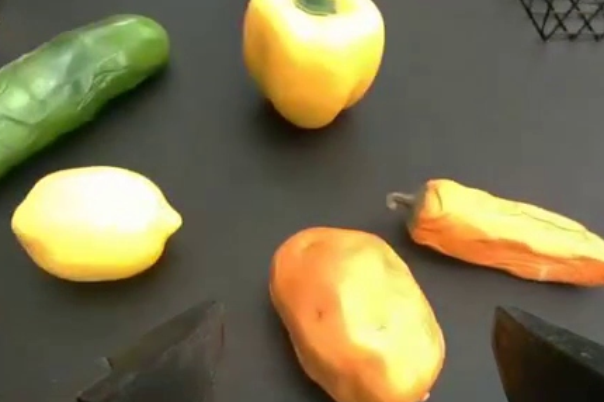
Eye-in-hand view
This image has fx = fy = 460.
> Seen from the reverse side of a transparent slide of this photo, which side of the yellow bell pepper at (313, 28) is the green cucumber on: left or right?
right
> Which way in the image would the yellow bell pepper at (313, 28) need to slide to cover the yellow lemon, right or left?
left
> In the camera's view, which direction should the gripper travel to get farther from the green cucumber, left or right?
right
> Could the gripper sweep through the whole right half of the photo and hit the yellow lemon?
no
> Cropping away the upper part of the picture bit by bit, which of the yellow bell pepper at (313, 28) or the yellow lemon is the last to remain?
the yellow lemon
